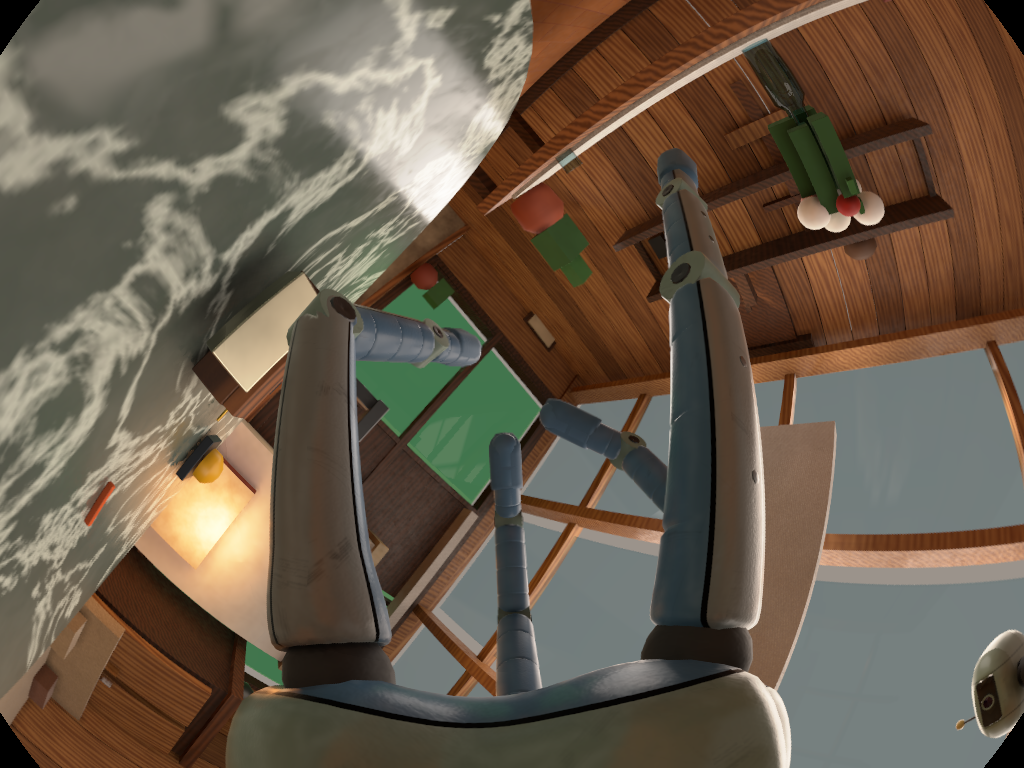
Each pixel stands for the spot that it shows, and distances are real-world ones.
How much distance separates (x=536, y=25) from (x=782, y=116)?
1663mm

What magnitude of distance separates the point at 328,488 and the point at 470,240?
4599 millimetres

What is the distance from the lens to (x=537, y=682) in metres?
0.090

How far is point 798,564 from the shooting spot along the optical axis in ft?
3.832

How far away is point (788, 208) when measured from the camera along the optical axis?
6.427ft

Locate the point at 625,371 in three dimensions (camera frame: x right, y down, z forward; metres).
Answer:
(1.395, -0.154, 4.361)

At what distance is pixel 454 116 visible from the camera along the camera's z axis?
28.6 cm

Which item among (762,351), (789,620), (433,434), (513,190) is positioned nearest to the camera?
(789,620)

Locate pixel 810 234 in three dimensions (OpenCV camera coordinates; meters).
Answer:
(2.165, -1.084, 1.881)

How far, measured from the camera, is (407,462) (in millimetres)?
3502

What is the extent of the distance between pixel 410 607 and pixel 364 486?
1.399 meters

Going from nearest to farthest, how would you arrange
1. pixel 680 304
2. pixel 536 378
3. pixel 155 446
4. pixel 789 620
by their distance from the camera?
pixel 680 304 < pixel 155 446 < pixel 789 620 < pixel 536 378

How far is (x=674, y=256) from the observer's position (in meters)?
0.077

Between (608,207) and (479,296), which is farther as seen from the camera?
(479,296)

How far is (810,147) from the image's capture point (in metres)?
0.926

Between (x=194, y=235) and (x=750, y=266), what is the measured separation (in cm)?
294.5

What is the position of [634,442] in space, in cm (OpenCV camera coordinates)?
(5.1, 2.4, 14.6)

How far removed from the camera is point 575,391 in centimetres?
474.0

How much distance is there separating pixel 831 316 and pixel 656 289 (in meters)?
1.646

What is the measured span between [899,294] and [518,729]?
11.627 feet

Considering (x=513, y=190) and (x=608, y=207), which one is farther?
(x=608, y=207)

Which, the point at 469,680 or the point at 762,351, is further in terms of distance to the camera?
the point at 762,351

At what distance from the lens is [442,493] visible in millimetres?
3669
